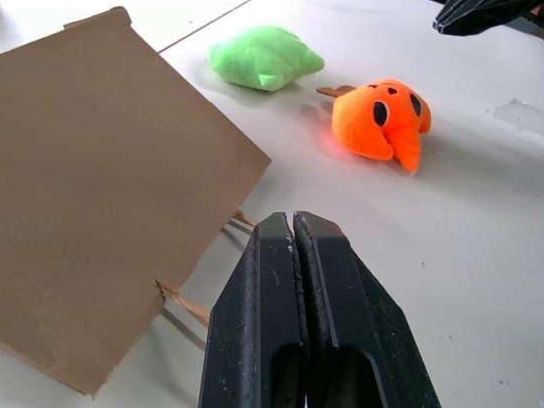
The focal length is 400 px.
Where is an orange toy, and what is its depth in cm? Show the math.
Location: (380, 117)
Edges: (359, 154), (384, 79)
Size in pixels = sqrt((384 - 359)**2 + (154 - 79)**2) = 79 px
True size ~ 7.0 cm
Distance = focal length * true size / size in pixels = 400 * 7.0 / 79 = 35.4 cm
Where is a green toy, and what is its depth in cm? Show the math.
Location: (265, 58)
Edges: (222, 77), (301, 41)
Size in pixels = sqrt((301 - 222)**2 + (77 - 41)**2) = 87 px
True size ~ 8.2 cm
Distance = focal length * true size / size in pixels = 400 * 8.2 / 87 = 37.7 cm
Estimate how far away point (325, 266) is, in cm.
6.8
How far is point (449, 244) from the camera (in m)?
0.293
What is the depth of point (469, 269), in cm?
28.1
